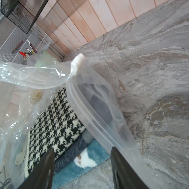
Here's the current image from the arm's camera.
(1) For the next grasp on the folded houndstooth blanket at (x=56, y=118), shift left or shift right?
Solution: left
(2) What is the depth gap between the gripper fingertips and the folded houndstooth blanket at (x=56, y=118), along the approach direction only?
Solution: 17 centimetres
